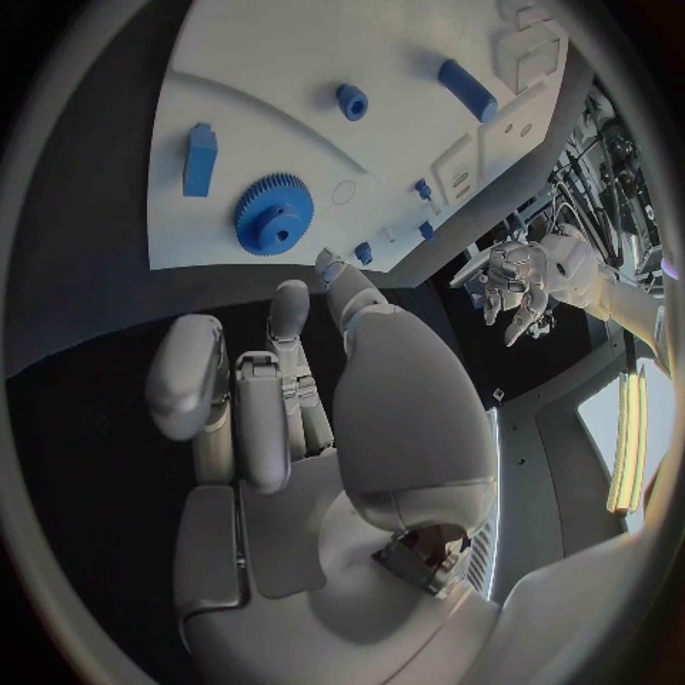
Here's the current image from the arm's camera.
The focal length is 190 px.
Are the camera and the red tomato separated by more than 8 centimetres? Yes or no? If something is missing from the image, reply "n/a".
n/a

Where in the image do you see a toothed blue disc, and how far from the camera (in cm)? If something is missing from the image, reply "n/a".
(273,213), 11.0 centimetres

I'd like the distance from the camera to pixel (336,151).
Depth: 11.1 centimetres.

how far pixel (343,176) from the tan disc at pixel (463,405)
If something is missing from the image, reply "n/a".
n/a

